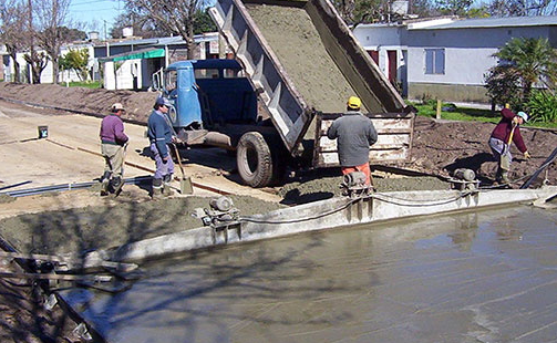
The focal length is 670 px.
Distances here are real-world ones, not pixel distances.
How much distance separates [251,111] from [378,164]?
433cm

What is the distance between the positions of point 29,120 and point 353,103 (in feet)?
64.2

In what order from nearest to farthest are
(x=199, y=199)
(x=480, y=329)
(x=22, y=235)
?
(x=480, y=329)
(x=22, y=235)
(x=199, y=199)

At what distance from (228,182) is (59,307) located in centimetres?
694

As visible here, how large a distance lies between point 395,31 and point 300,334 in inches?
1040

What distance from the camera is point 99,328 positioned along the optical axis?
546 centimetres

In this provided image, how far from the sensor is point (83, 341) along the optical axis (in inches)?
219

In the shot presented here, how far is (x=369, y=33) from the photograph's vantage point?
30.9 m

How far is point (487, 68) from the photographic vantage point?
25.5 meters

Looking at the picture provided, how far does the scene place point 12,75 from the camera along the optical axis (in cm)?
6121

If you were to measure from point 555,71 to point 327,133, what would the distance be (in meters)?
12.5

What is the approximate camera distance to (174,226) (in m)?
8.74

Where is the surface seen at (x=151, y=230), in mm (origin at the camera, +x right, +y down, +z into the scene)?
(-1629, 757, 8596)

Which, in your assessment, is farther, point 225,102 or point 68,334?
point 225,102

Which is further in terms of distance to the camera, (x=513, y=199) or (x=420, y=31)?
(x=420, y=31)

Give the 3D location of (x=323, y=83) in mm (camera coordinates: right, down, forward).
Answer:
(817, -1584, 12028)

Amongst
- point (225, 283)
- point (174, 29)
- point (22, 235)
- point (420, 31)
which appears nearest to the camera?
point (225, 283)

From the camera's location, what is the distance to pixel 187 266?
673 cm

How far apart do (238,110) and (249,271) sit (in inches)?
323

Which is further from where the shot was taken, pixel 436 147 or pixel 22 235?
pixel 436 147

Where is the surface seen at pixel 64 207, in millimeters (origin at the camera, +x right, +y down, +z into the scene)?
(-3284, 552, 10335)

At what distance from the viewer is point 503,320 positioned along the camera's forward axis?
5.37 m

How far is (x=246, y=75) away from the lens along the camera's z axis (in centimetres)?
1185
